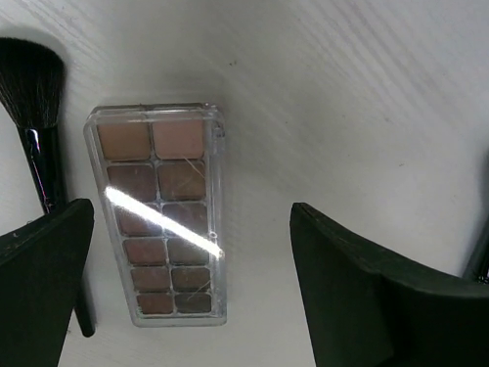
Input: Would you mind estimating how wide the eyeshadow palette at pixel (155,154) is? No need to be exact. Answer in a sentence.
Output: The breadth of the eyeshadow palette at pixel (155,154) is about 2in.
Input: farther from camera: the fluffy brush at pixel (25,74) or the eyeshadow palette at pixel (155,154)? Answer in a sentence.
Output: Depth comparison of the fluffy brush at pixel (25,74) and the eyeshadow palette at pixel (155,154): the farther is the eyeshadow palette.
